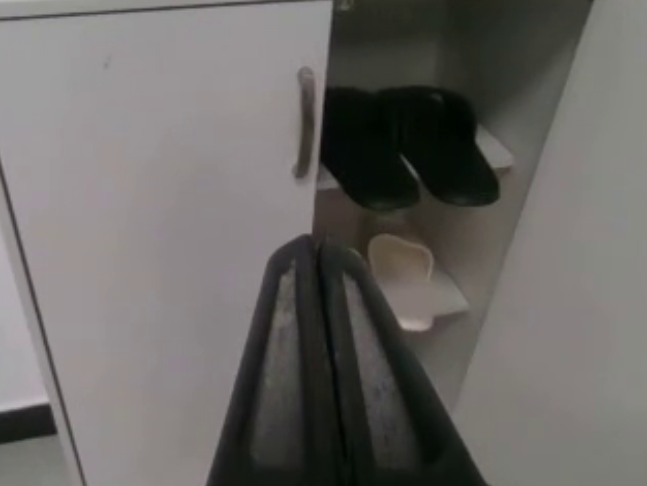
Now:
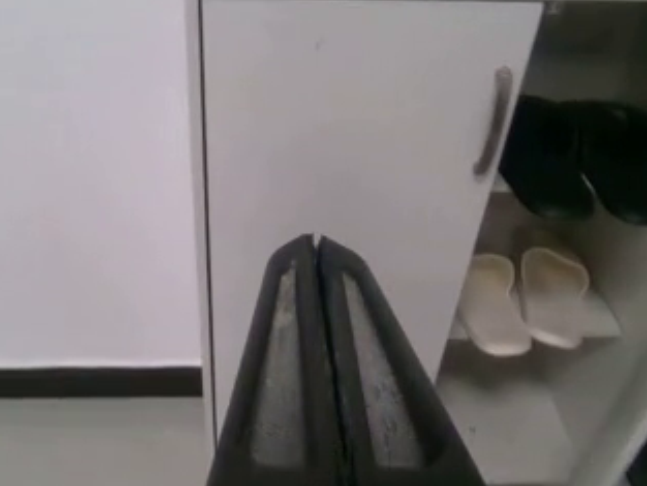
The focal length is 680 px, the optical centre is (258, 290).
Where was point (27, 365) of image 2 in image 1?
out of view
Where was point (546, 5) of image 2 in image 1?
[336, 1]
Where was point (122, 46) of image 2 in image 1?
out of view
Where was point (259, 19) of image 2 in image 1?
[34, 41]
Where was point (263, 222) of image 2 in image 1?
[84, 252]
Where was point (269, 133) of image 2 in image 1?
[71, 160]
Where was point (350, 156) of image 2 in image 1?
[164, 173]
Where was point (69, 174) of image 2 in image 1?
out of view
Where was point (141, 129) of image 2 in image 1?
out of view
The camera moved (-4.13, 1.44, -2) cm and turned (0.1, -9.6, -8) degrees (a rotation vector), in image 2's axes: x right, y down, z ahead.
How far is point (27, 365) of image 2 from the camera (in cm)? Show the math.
In image 1: out of view, so can't triangulate
Estimated depth ≈ 98.7 cm
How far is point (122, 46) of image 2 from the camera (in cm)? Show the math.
In image 1: out of view, so can't triangulate
Estimated depth ≈ 68.3 cm
